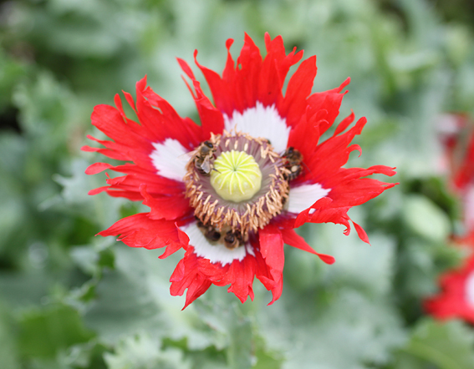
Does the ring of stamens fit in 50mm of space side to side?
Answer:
yes
